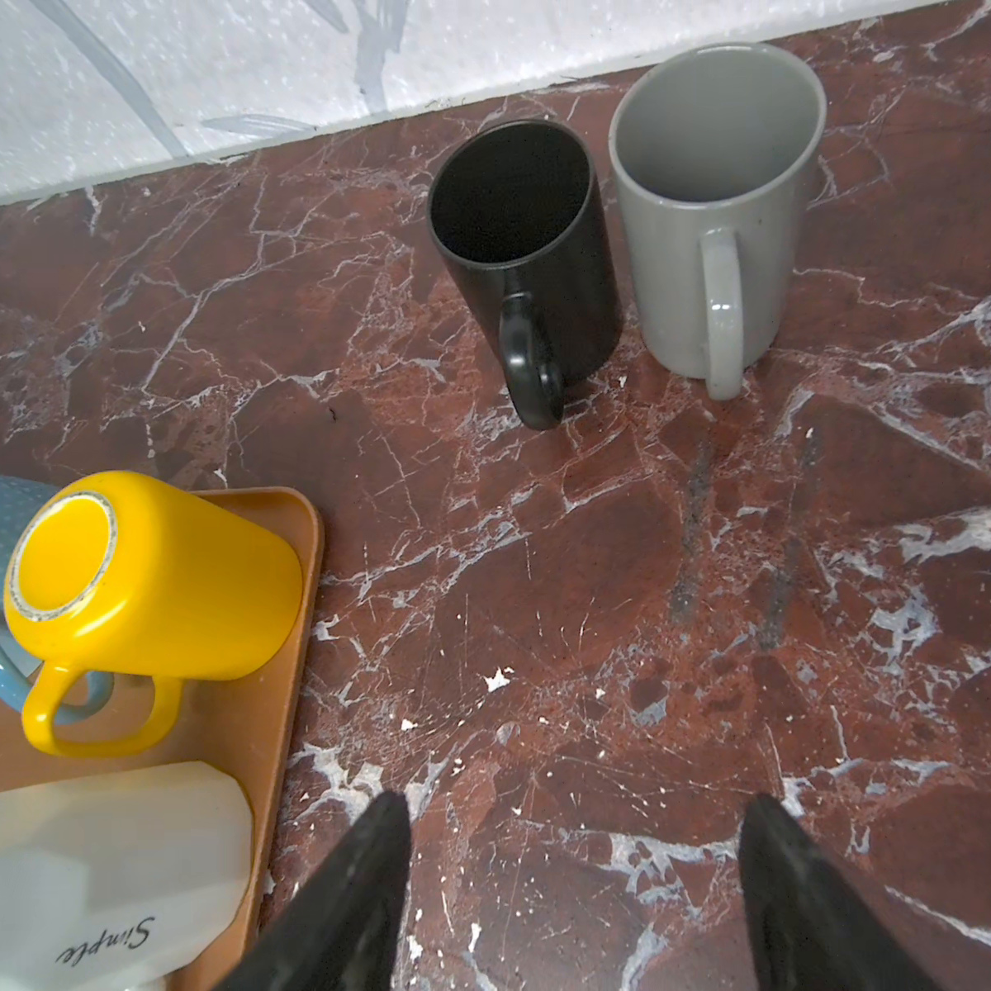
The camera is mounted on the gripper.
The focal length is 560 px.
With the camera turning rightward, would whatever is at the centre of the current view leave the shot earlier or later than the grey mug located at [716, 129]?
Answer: earlier
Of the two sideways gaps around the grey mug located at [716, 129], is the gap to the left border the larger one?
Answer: yes
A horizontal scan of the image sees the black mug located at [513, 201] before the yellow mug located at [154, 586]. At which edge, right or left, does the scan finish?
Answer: left
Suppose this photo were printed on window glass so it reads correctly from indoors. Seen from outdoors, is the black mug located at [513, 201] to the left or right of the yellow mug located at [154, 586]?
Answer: left
